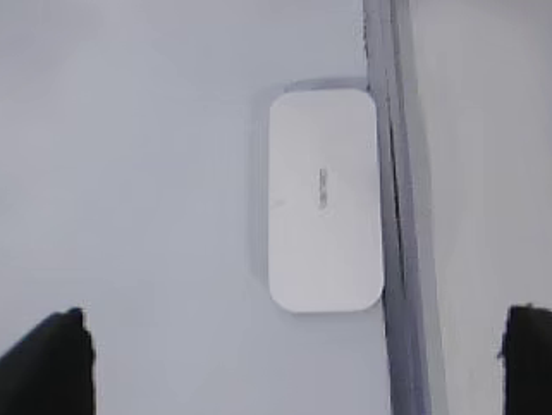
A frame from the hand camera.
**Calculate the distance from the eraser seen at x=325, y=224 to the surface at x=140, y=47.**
~7.1 in

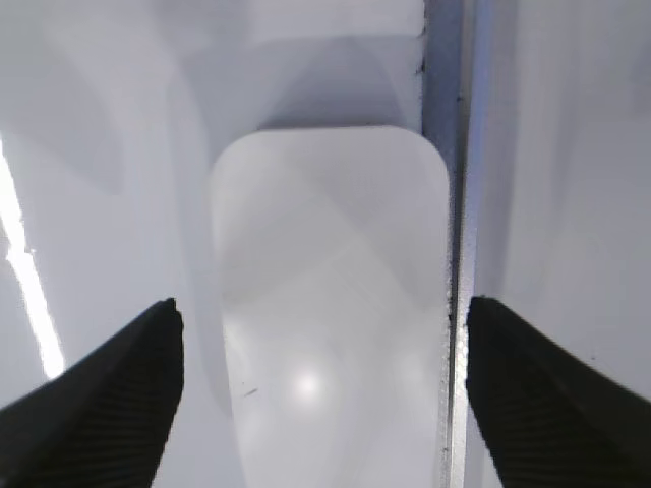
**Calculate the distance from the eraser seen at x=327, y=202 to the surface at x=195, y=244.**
~2.0 in

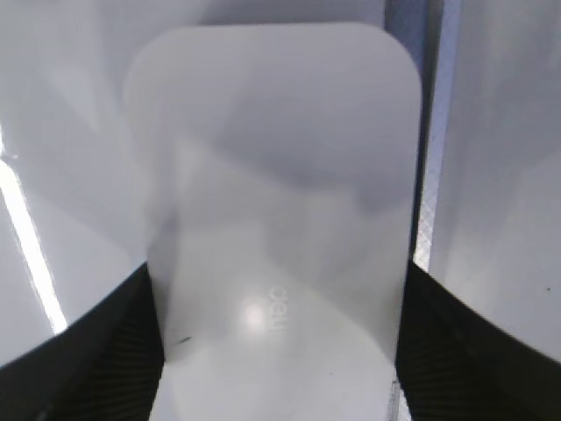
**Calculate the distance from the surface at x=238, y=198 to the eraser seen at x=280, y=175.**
~0.4 in

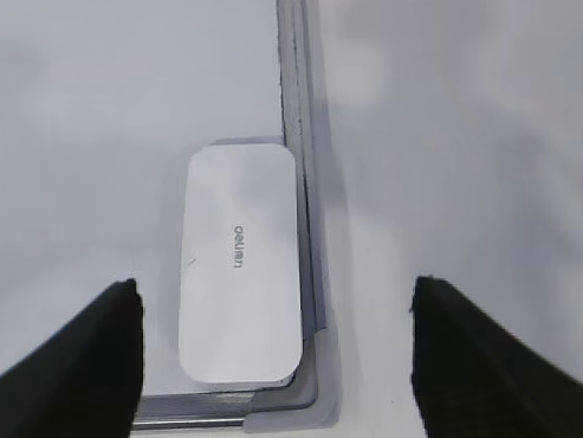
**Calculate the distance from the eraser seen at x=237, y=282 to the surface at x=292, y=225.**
~1.7 in

